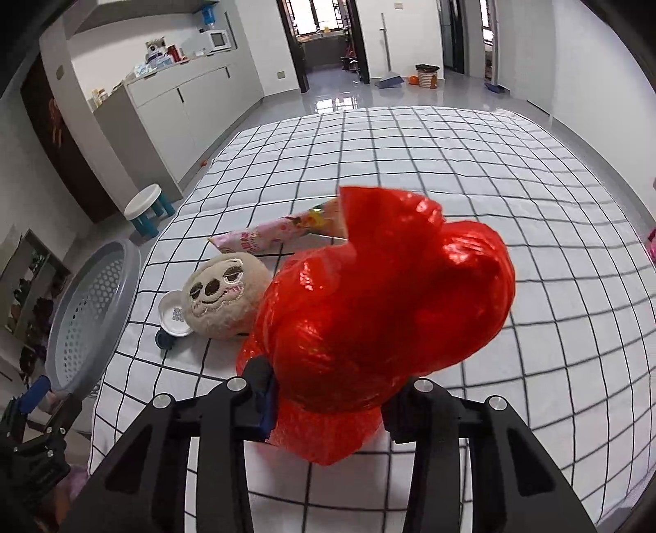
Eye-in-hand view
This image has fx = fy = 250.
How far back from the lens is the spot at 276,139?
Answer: The spot at 276,139 sits about 0.399 m away.
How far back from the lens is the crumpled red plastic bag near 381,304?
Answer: The crumpled red plastic bag near 381,304 sits about 0.061 m away.
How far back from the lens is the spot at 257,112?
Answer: The spot at 257,112 sits about 2.142 m away.
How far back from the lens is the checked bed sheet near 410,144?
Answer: The checked bed sheet near 410,144 sits about 0.312 m away.
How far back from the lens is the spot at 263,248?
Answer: The spot at 263,248 sits about 0.222 m away.
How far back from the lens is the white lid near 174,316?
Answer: The white lid near 174,316 sits about 0.177 m away.
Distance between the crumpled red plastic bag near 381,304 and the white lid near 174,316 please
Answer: approx 0.183 m
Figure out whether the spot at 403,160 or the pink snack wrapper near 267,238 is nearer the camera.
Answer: It looks like the pink snack wrapper near 267,238 is nearer.
